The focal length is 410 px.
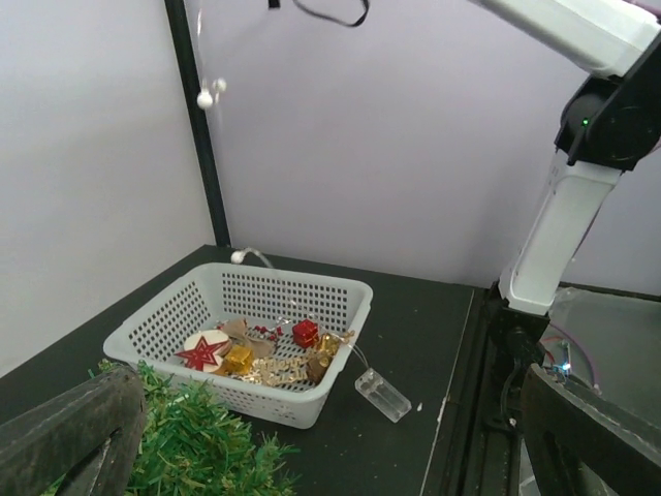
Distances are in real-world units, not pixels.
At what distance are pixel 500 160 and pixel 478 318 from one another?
0.991ft

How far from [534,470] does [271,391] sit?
16.72 inches

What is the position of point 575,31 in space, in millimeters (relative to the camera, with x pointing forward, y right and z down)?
(361, 219, -197)

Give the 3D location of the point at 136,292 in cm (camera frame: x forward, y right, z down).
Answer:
(89.0, -43.1, 9.3)

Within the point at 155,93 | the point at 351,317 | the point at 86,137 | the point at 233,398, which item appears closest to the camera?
the point at 233,398

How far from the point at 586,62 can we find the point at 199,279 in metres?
0.654

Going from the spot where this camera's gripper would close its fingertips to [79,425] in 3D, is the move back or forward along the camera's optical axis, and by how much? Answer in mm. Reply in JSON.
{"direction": "back", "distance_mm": 27}

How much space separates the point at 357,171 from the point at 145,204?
0.479 meters

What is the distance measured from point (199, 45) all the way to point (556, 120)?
30.04 inches

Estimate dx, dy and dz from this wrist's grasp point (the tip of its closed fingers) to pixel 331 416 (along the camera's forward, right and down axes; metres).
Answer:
(0.469, -0.002, 0.199)

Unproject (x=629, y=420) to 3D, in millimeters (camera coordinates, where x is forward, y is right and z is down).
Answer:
(66, 49, 28)

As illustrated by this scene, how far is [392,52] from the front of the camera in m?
0.760

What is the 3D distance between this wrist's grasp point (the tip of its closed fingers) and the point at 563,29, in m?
0.411

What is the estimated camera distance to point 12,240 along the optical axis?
66.7 cm

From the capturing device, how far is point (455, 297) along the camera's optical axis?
2.630ft

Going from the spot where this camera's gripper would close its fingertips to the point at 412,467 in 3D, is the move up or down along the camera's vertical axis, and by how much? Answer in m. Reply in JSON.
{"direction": "down", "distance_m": 0.231}

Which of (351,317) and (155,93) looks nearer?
(351,317)

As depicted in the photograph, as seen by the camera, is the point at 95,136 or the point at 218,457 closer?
the point at 218,457

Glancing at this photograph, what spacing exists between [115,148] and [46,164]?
14.0cm

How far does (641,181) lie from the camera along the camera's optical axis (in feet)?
2.275

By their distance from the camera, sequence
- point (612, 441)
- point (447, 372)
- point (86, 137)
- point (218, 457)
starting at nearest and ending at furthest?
1. point (612, 441)
2. point (218, 457)
3. point (447, 372)
4. point (86, 137)

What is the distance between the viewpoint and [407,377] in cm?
62.1

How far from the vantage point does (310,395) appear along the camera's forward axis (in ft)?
1.533

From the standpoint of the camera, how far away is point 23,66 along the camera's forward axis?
0.644 m

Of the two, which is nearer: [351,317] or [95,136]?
[351,317]

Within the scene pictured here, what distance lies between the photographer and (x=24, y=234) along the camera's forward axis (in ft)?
2.230

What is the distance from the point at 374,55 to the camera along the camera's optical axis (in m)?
0.776
